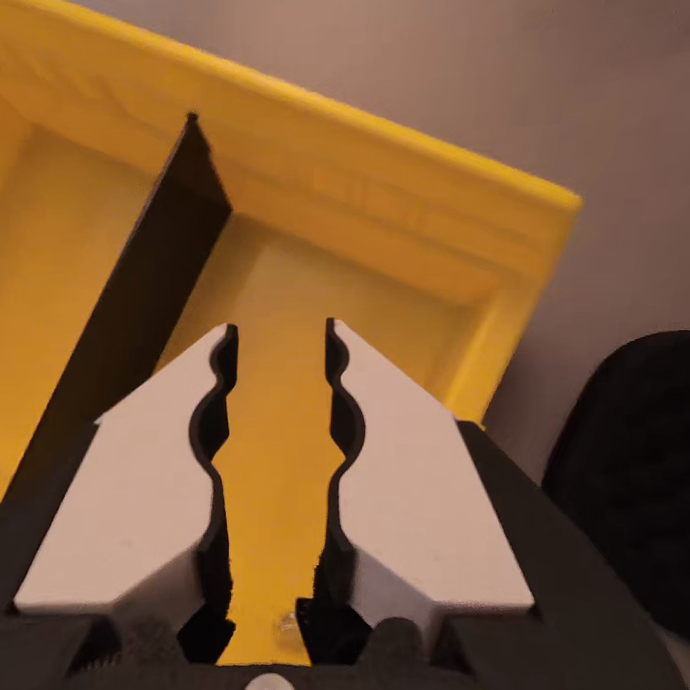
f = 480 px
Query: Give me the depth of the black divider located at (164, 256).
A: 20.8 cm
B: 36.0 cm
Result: A
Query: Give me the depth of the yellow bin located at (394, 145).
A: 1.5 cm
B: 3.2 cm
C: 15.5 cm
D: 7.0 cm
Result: C
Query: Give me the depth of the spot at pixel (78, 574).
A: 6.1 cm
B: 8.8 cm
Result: A
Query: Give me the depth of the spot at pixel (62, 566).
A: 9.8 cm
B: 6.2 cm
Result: B
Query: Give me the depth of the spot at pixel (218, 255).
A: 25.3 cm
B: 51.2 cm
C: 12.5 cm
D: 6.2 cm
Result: A
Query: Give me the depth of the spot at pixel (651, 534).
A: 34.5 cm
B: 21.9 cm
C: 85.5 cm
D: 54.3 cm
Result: B
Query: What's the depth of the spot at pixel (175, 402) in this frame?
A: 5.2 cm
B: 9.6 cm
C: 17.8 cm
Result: B
